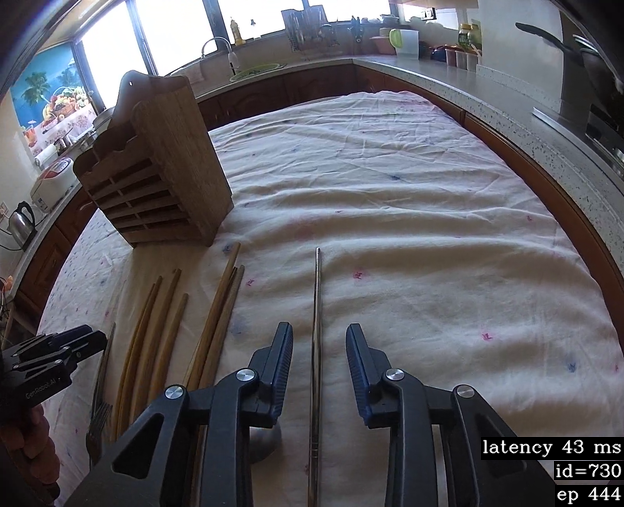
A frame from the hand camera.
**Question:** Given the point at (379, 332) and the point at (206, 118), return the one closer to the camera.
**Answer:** The point at (379, 332).

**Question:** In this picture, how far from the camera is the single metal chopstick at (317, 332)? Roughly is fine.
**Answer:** Approx. 5 in.

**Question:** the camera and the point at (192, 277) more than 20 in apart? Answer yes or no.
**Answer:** No.

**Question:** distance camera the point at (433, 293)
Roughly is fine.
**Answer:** Approx. 5 in.

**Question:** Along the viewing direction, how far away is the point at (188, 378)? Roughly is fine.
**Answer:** Approx. 5 in.

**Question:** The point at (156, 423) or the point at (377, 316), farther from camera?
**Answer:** The point at (377, 316).

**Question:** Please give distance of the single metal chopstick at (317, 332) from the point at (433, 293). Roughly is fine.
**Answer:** Approx. 3 in.

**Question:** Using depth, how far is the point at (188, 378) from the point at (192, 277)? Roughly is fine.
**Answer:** Approx. 3 in.

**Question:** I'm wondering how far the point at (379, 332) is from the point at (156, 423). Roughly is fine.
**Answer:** Approx. 5 in.

